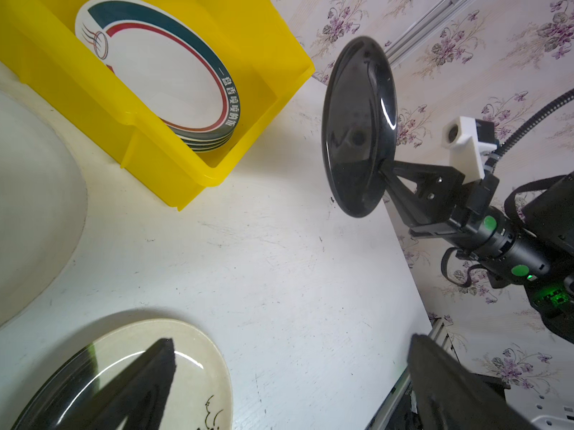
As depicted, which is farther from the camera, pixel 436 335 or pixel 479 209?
pixel 436 335

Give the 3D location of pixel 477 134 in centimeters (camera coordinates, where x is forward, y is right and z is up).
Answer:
(26.9, 21.8, 8.6)

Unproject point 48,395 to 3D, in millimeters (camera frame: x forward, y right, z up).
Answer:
(164, -156, -110)

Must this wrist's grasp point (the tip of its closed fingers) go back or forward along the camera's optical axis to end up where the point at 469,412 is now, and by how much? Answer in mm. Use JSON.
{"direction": "back", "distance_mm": 31}

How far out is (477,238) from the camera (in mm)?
249

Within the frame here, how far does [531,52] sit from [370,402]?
30.98 inches

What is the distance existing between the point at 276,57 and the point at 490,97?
0.556 meters

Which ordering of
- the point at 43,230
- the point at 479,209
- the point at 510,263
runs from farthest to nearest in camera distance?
the point at 510,263
the point at 479,209
the point at 43,230

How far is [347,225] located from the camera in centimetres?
52.1

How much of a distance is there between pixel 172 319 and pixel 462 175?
32.1cm

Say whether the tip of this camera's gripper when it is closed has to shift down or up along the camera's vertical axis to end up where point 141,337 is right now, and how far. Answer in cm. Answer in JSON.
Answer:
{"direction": "down", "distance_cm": 4.7}

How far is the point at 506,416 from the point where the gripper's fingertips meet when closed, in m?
0.063

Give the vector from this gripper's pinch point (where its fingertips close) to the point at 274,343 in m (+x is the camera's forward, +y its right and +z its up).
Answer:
(0.212, -0.017, -0.101)

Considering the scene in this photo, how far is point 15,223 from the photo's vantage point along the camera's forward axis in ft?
0.633

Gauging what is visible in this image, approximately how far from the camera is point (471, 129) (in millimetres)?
272

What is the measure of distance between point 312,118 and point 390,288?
0.420 metres

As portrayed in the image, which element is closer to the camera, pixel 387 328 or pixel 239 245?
pixel 239 245

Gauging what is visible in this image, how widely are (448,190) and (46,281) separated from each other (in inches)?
14.49

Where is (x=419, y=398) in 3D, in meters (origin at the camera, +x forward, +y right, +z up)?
(0.088, 0.049, -0.063)

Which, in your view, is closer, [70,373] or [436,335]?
[70,373]

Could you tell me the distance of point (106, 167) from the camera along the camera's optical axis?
0.248m

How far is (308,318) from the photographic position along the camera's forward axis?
1.171 feet

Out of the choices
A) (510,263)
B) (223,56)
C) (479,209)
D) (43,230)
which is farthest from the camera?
(223,56)

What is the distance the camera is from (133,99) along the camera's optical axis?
18.5 cm

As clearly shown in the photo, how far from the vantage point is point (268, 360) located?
0.964 feet

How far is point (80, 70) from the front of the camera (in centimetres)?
17.0

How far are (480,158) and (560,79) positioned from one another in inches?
20.48
